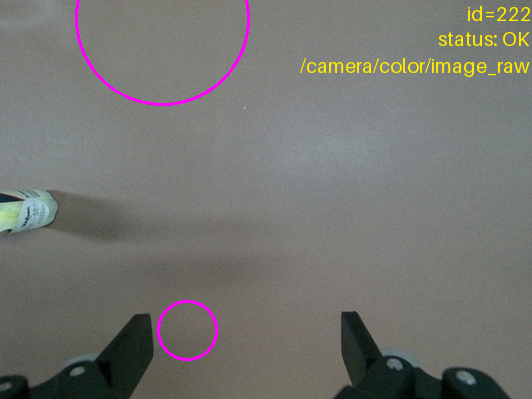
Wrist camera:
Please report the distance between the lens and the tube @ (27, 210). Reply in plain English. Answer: It's about 53.5 centimeters away.
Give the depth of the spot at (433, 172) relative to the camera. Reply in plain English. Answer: Maybe 60.7 centimeters.
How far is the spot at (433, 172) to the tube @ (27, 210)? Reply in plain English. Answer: Looks like 72.6 centimeters.
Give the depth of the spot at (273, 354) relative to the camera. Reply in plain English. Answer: Its depth is about 63.9 centimeters.
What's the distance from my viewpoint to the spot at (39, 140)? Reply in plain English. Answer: Maybe 61.0 centimeters.
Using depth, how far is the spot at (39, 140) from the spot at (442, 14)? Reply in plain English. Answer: Estimated: 79.2 centimeters.
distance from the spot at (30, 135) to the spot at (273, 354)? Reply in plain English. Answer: Approximately 63.4 centimeters.
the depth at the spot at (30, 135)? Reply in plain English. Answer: I'd say 61.0 centimeters.
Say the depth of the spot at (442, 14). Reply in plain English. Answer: Close to 58.5 centimeters.
